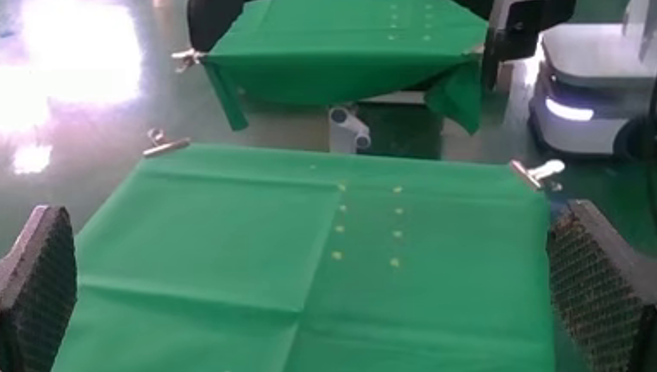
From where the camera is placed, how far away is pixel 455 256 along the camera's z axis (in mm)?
955

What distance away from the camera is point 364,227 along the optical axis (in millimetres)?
998

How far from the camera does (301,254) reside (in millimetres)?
943

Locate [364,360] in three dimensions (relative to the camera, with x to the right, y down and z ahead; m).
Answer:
(0.036, 0.185, 0.793)

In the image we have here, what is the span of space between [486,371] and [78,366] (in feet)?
1.396

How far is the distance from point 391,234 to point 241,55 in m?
0.711

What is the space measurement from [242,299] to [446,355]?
0.238 meters

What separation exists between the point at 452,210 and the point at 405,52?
0.590 metres

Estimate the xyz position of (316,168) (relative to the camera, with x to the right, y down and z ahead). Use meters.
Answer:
(-0.021, -0.025, 1.114)

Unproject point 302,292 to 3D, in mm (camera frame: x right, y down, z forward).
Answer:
(-32, 125, 880)

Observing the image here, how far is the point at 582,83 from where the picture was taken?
227.4 cm

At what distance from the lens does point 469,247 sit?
97.1 cm

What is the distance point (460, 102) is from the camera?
63.34 inches

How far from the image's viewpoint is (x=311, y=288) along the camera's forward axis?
888 mm

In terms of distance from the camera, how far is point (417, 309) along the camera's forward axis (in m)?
0.867

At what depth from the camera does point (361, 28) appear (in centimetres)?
165.5
